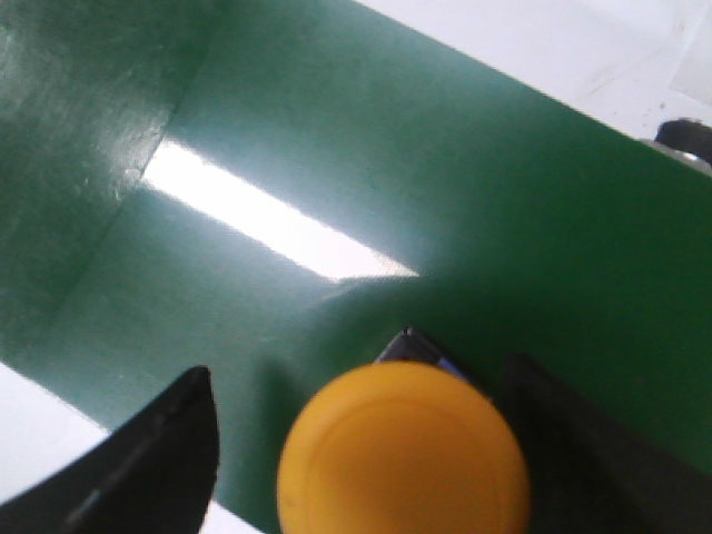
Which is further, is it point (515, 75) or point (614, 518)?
point (515, 75)

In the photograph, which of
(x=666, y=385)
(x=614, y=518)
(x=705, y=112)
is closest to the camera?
(x=614, y=518)

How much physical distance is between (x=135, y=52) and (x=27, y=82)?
0.121 ft

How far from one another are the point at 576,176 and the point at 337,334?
0.274ft

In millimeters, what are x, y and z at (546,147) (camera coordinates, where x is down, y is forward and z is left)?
(-31, 161, -57)

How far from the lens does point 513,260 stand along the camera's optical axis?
0.16 meters

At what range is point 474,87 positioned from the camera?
0.17 m

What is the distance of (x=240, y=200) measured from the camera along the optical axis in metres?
0.17

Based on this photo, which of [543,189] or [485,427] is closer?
[485,427]

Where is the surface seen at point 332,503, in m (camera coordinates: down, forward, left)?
(0.040, 0.089, 0.003)

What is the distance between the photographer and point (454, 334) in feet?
0.52

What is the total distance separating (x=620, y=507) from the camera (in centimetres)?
7.0

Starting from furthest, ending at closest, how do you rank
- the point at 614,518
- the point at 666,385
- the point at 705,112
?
1. the point at 705,112
2. the point at 666,385
3. the point at 614,518

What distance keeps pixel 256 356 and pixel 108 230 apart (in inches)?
2.39

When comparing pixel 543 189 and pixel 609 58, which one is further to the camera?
pixel 609 58

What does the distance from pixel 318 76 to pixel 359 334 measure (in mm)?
80

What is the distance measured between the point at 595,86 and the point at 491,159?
104 millimetres

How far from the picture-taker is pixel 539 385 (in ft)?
0.32

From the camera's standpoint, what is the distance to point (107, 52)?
0.580ft

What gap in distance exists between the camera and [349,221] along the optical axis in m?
0.17

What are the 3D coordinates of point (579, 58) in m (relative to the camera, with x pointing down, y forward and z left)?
(-0.084, 0.236, -0.097)

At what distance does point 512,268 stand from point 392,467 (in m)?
0.09

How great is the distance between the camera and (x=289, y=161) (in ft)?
0.55
